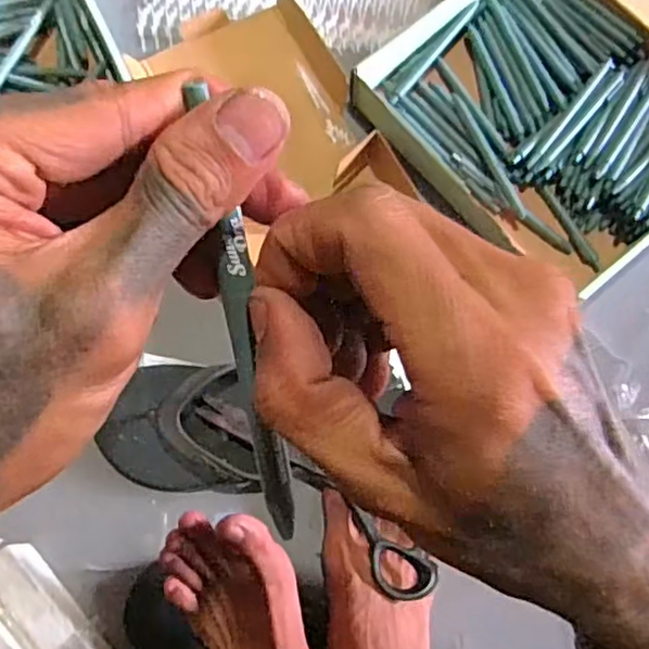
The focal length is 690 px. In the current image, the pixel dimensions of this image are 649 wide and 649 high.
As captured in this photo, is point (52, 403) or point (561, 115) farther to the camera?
point (561, 115)

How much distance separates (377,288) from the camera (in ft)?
0.51

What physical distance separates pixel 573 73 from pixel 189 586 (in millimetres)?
581

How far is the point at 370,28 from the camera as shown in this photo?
71.5 centimetres

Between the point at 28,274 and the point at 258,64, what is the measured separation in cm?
61.2

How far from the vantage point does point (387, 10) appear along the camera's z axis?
0.72 m

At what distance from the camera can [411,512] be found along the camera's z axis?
0.17 m

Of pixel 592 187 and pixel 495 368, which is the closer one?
pixel 495 368

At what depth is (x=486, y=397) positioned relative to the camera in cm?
14.7

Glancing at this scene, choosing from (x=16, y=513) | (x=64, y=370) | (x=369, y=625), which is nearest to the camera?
(x=64, y=370)

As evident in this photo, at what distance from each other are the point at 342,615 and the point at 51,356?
1.424 ft

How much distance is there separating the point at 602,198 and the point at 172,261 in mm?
568

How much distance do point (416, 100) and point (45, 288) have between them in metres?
0.60

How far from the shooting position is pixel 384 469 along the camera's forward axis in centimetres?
17.5

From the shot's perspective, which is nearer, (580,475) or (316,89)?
(580,475)

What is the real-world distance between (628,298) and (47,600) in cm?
56.4

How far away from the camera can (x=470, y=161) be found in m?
0.66

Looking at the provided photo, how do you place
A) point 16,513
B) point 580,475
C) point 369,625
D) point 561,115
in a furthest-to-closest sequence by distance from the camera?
point 561,115, point 16,513, point 369,625, point 580,475

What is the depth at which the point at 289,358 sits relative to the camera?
17.6 centimetres

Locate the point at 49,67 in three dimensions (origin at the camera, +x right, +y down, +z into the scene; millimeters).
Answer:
(-270, -253, 688)

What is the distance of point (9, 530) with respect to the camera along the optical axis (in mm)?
593

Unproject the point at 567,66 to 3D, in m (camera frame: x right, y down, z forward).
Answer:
(0.239, -0.254, 0.675)

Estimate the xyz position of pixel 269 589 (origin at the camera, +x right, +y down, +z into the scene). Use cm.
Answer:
(-3.9, 19.1, 49.8)
